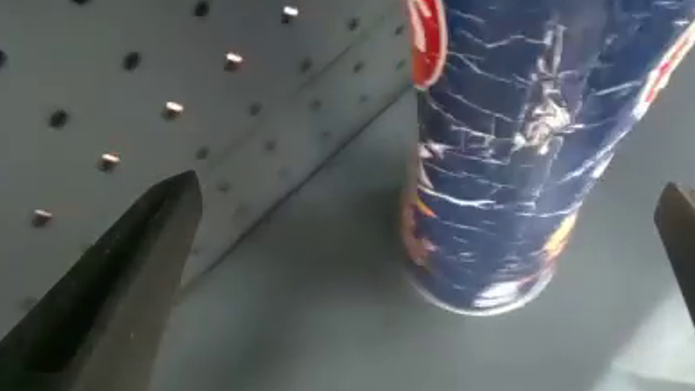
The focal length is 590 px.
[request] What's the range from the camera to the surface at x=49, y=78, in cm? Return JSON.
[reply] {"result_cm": 15.0}
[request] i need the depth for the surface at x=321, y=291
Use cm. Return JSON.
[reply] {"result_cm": 25.2}
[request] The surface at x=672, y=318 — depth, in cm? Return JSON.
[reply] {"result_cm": 23.4}
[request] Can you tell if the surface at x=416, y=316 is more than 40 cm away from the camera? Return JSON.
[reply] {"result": false}
